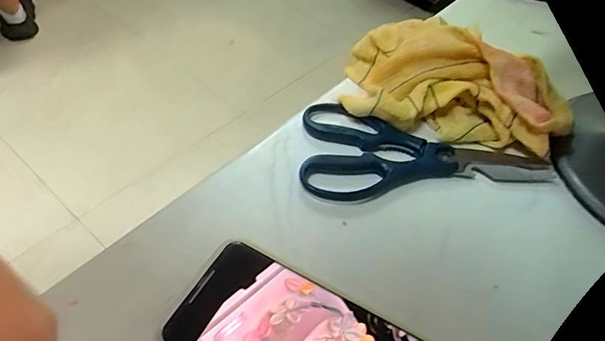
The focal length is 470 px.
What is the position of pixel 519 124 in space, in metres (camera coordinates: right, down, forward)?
(0.163, -0.035, 0.351)

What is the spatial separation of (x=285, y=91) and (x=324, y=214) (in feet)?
4.274

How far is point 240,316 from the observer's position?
251mm

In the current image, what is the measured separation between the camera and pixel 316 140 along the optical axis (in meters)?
0.352

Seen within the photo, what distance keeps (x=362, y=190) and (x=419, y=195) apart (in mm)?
44

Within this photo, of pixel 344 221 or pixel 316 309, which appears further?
pixel 344 221

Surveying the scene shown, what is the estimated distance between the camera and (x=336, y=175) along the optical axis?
32.6 centimetres

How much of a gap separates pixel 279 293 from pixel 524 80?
0.254 meters

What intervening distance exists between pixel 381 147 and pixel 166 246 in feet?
0.553

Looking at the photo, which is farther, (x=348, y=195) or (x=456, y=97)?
(x=456, y=97)

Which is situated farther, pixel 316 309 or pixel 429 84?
pixel 429 84

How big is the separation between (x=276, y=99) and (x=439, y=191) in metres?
1.272

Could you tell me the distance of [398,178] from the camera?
33.3cm

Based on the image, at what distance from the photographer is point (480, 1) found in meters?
0.523

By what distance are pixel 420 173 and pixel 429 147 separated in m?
0.024

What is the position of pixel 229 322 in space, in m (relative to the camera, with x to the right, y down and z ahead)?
(-0.039, 0.081, 0.249)

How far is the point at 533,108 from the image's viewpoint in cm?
35.4

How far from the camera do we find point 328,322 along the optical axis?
0.255 m

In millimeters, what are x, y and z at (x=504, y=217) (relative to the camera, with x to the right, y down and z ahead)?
(142, 33, 328)

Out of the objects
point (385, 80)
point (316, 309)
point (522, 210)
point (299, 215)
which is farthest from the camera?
point (385, 80)

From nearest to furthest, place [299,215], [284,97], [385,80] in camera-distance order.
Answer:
[299,215]
[385,80]
[284,97]

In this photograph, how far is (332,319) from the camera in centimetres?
25.6

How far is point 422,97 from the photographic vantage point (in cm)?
36.0
